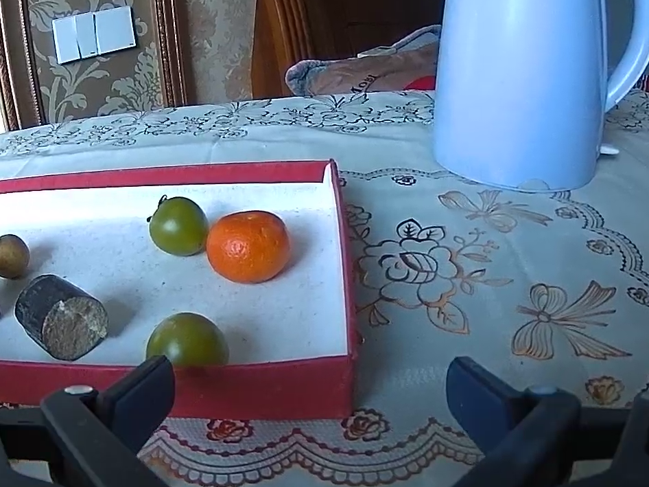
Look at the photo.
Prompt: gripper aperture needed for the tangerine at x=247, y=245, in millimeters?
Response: ~43 mm.

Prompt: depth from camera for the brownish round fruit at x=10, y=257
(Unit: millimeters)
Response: ~274 mm.

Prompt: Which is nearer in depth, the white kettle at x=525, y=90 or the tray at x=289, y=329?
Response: The tray.

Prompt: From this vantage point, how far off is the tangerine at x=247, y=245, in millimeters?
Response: ~255 mm.

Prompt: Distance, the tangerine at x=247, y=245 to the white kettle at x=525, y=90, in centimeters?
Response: ~24 cm.

